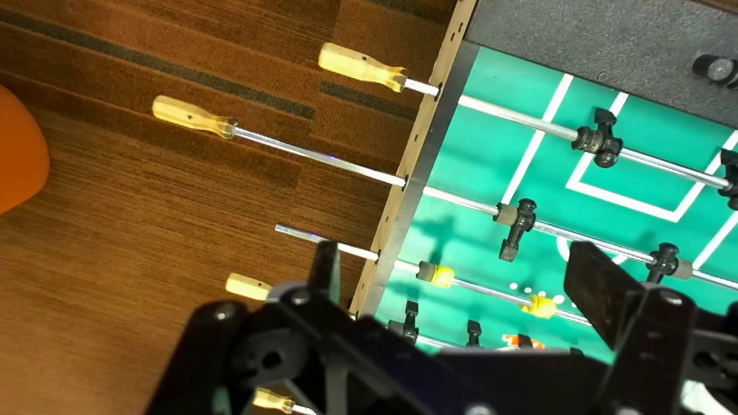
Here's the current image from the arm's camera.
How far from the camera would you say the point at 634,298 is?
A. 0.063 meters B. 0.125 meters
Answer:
B. 0.125 meters
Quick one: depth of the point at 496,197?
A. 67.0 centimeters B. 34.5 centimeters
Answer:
A. 67.0 centimeters
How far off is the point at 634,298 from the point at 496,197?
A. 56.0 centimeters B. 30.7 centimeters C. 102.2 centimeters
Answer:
A. 56.0 centimeters
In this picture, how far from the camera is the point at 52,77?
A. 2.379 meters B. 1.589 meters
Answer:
B. 1.589 meters
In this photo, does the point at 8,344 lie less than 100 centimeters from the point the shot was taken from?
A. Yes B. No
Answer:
B. No
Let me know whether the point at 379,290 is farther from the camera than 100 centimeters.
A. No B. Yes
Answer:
A. No
